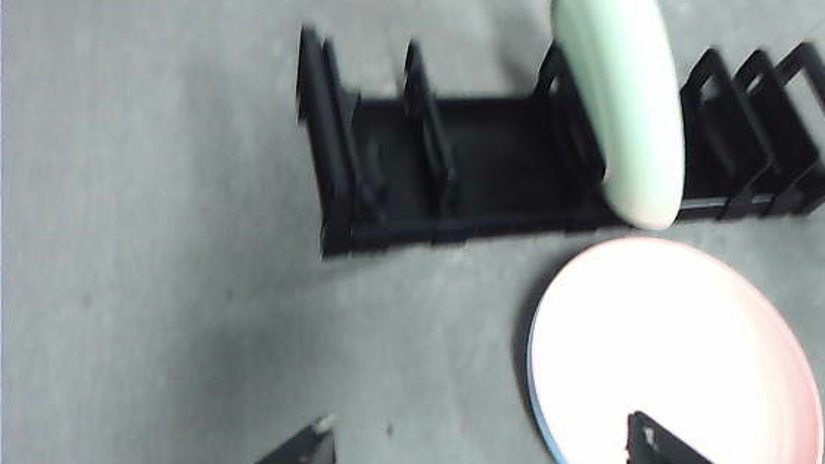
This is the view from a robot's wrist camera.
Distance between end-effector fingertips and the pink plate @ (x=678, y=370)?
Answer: 14.1 in.
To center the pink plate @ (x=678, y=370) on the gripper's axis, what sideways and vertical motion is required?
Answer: Right: 5.2 in, then down: 5.8 in.
